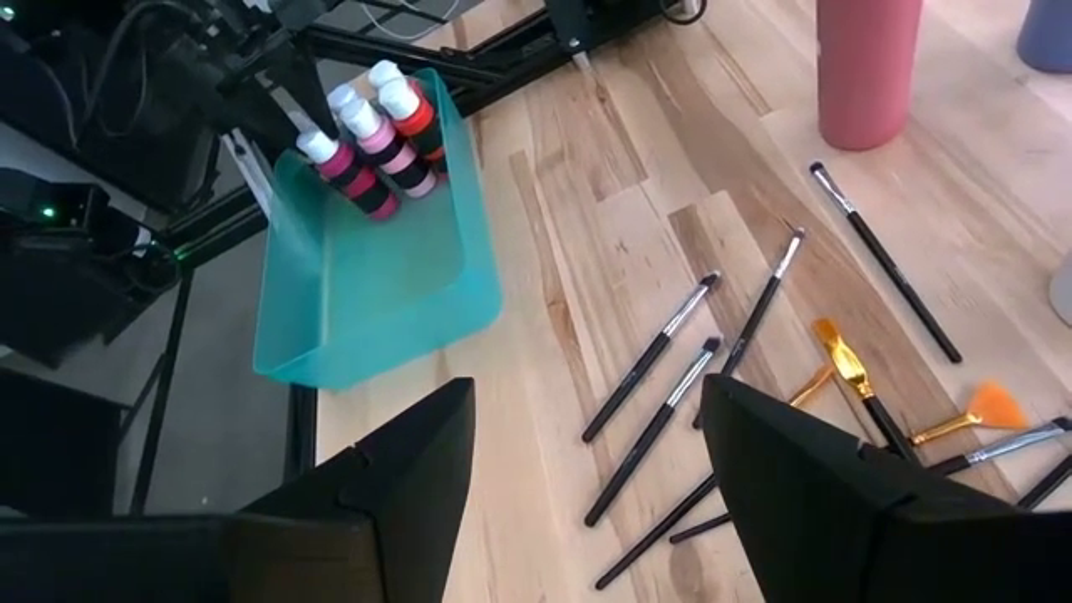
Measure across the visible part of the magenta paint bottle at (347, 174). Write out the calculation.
Real size ≈ 10.2 cm
Edge pixels: (310, 132), (386, 217)
Size in pixels = √((386 − 310)² + (217 − 132)²) = 114 px
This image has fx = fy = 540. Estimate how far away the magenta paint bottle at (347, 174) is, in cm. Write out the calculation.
Distance = focal length × real size / size in pixels = 540 × 10.2 / 114 = 48.3 cm
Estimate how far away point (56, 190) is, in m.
0.571
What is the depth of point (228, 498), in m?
1.605
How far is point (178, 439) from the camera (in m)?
1.832
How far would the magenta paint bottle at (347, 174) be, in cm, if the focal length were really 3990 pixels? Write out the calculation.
Distance = focal length × real size / size in pixels = 3990 × 10.2 / 114 = 357.0 cm
